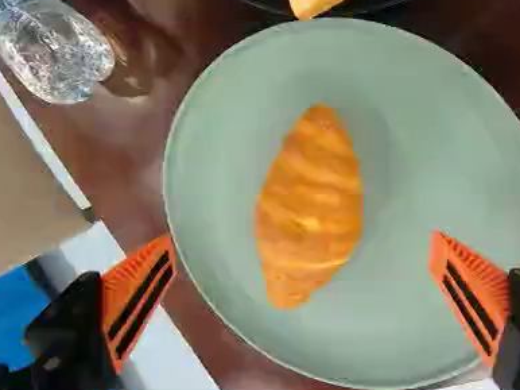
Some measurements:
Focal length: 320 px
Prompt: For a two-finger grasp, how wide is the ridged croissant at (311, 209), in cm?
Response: 6.6

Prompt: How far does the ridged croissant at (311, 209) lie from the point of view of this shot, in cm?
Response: 18.5

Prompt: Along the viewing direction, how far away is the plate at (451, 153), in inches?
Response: 7.3

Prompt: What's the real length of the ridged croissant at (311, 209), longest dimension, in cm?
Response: 12.7

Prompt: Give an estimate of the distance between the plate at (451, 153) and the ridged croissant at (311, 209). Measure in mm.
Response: 87

